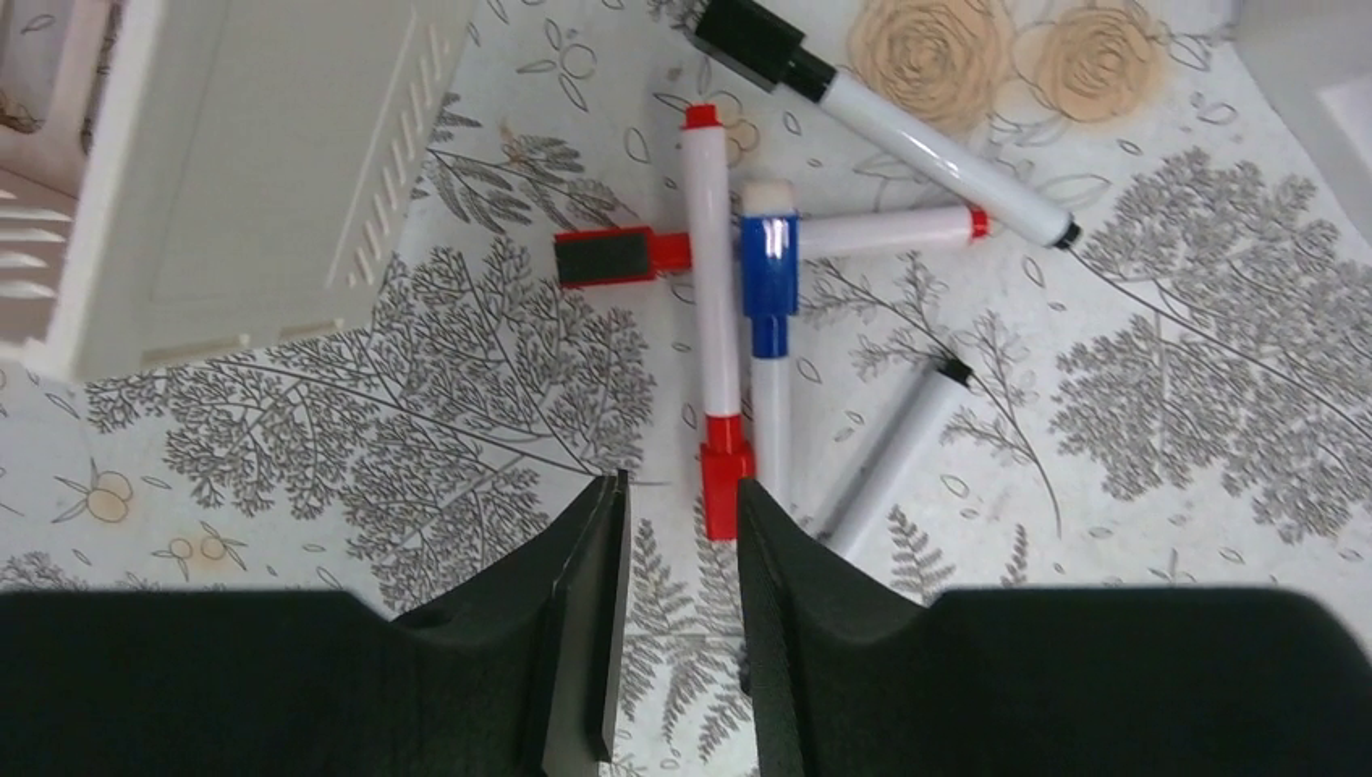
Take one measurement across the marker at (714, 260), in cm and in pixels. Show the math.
Real size ~ 10.4 cm
Endpoints: (705, 105), (732, 538)
Apparent size = sqrt((732 - 705)**2 + (538 - 105)**2) = 434 px
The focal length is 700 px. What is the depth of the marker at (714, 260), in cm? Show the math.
Depth = focal length * real size / apparent size = 700 * 10.4 / 434 = 16.8 cm
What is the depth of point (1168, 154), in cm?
17.2
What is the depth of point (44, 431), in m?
0.19
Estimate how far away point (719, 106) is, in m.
0.17
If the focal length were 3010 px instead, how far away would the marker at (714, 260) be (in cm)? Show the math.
Depth = focal length * real size / apparent size = 3010 * 10.4 / 434 = 72.1 cm
